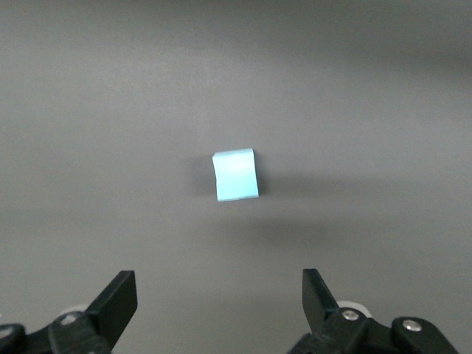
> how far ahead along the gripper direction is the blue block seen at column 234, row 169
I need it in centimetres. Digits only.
24.1
